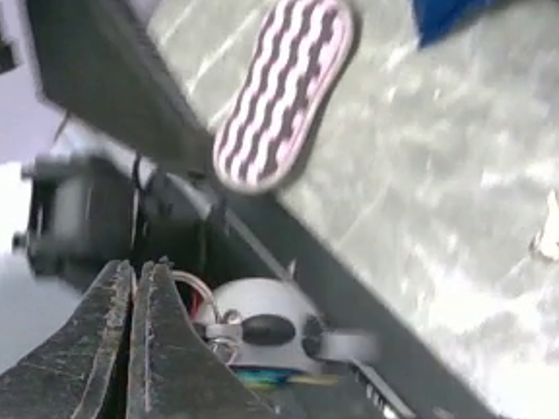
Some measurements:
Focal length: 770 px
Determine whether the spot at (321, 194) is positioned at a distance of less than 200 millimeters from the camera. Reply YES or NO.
NO

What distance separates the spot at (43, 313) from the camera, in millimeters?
That's 733 millimeters.

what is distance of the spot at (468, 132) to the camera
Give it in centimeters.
The camera is 46.0 centimeters from the spot at (468, 132).

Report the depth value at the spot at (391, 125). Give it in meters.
Maybe 0.502 meters.

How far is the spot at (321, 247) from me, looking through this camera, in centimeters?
Looks like 51.7 centimeters.

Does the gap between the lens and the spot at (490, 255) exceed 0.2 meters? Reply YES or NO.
YES

